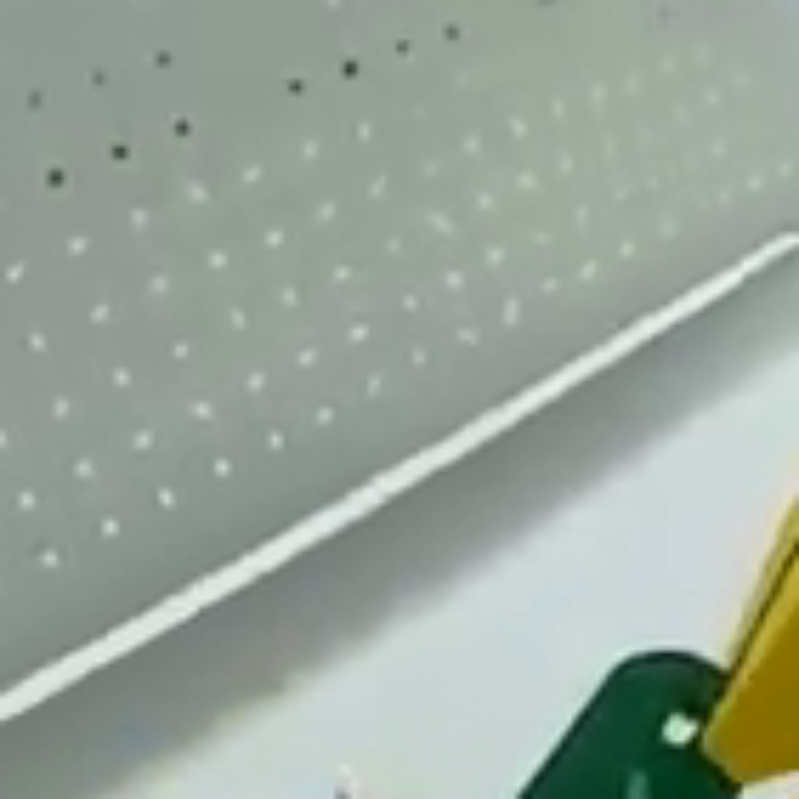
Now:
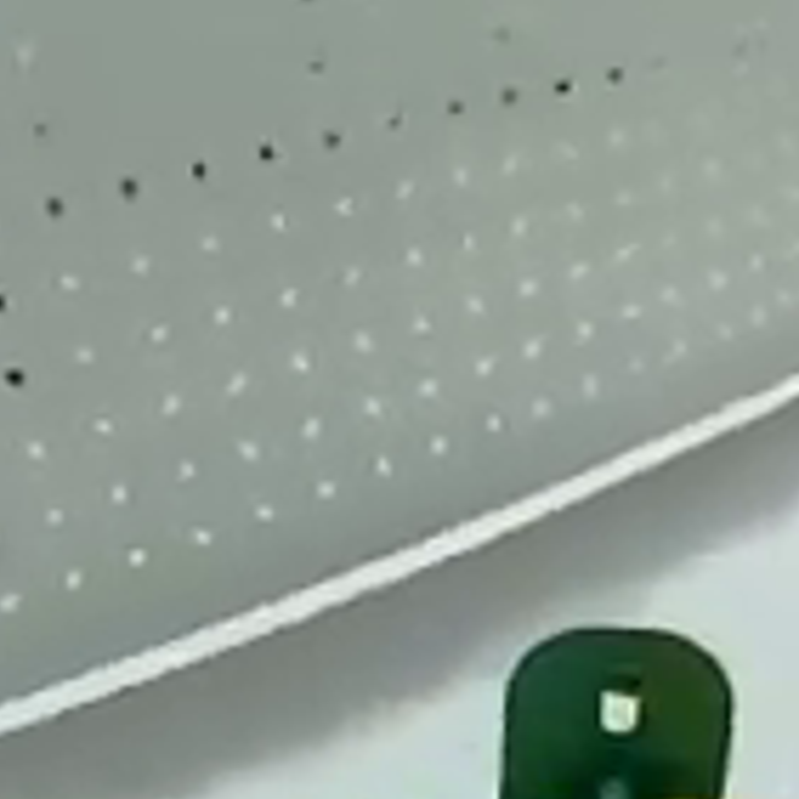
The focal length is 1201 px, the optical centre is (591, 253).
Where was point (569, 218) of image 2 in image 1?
[372, 201]
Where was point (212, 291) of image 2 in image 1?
[18, 323]
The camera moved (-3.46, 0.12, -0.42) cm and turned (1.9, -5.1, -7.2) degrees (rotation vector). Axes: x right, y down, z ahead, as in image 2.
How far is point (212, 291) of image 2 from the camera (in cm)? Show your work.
Same point in image 1: (18, 323)
Lens distortion: too large to triangulate
Depth by eye ≈ 40.0 cm
